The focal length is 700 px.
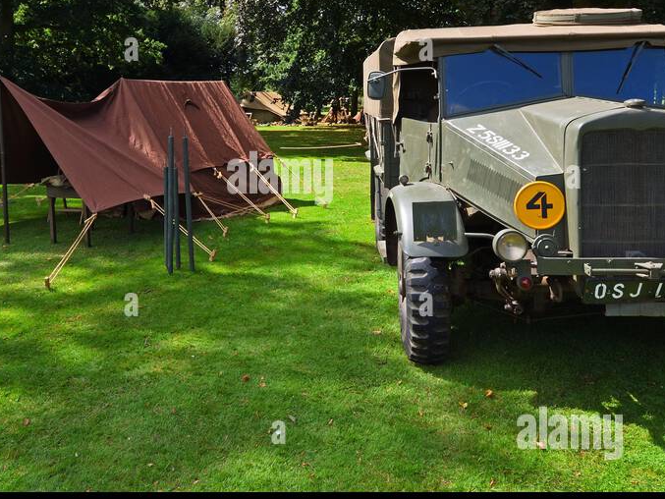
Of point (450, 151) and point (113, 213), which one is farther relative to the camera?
point (113, 213)

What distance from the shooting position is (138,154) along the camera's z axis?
1062 centimetres

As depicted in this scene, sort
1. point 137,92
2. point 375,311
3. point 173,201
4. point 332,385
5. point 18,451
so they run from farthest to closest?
1. point 137,92
2. point 173,201
3. point 375,311
4. point 332,385
5. point 18,451

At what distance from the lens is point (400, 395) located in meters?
5.31

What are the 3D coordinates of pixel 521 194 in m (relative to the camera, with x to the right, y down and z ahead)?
(1.28, -0.38, 4.91)

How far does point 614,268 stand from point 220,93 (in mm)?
10518

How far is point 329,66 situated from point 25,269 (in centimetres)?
1500

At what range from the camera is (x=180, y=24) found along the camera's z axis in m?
33.5

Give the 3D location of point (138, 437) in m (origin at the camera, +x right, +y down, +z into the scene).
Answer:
(-1.30, 1.25, 4.64)

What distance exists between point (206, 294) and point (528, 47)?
4190 mm

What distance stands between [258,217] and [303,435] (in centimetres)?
779

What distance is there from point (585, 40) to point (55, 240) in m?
7.87

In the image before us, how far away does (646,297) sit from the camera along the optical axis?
4.87m

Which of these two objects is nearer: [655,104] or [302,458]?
[302,458]

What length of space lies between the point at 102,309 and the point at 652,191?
527cm

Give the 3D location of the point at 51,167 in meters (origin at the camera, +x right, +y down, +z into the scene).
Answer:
(-4.84, -1.41, 11.71)

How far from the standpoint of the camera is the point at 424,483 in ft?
13.7

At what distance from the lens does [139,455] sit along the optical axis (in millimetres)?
4419

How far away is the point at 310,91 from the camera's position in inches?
883

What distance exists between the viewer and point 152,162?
10599 millimetres

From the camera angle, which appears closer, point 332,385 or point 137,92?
point 332,385

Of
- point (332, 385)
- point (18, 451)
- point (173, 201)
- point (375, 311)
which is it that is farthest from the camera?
point (173, 201)

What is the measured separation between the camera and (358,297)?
7714mm
